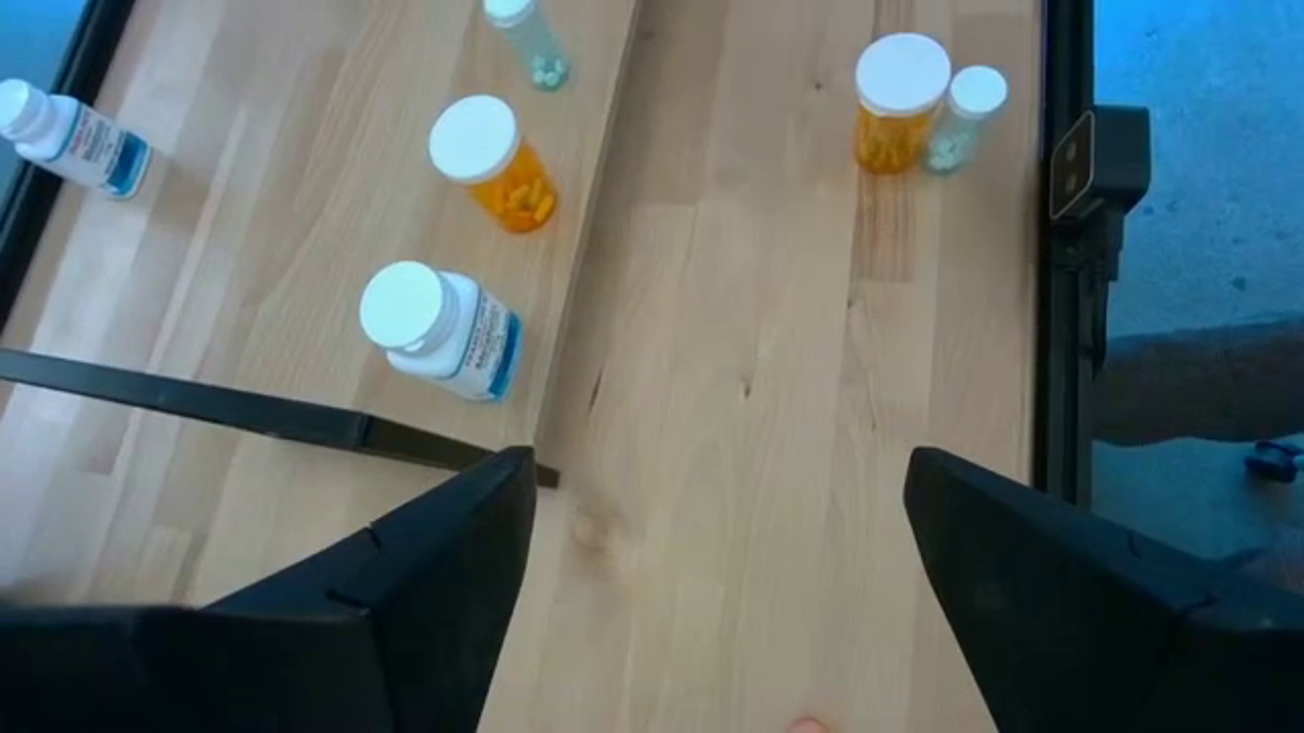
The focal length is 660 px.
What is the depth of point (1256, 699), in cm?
5.0
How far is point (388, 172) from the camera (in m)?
0.41
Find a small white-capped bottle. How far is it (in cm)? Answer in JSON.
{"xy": [981, 90], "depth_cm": 32.2}
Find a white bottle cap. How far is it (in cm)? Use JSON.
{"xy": [903, 68], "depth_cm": 32.9}
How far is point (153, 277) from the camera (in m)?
0.48
